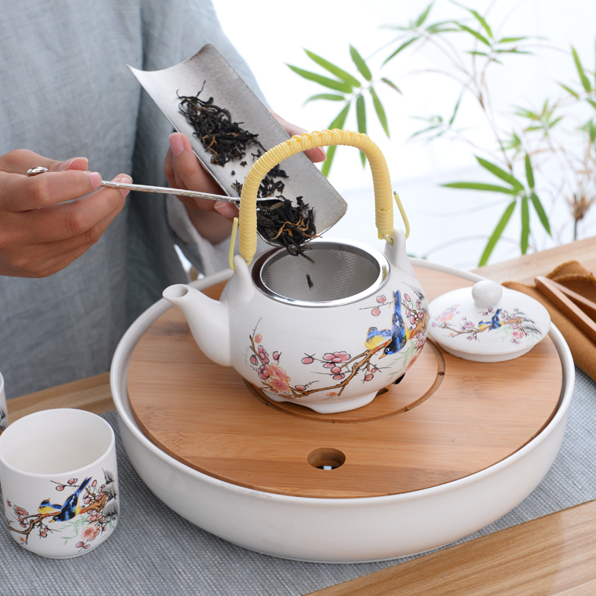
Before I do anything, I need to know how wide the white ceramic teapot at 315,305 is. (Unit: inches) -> 5.6
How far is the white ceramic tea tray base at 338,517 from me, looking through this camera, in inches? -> 21.3
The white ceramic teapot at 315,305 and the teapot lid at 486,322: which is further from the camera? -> teapot lid
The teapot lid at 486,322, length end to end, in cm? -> 8.4
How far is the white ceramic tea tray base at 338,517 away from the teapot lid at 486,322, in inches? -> 7.8
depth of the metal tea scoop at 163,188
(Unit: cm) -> 61.4
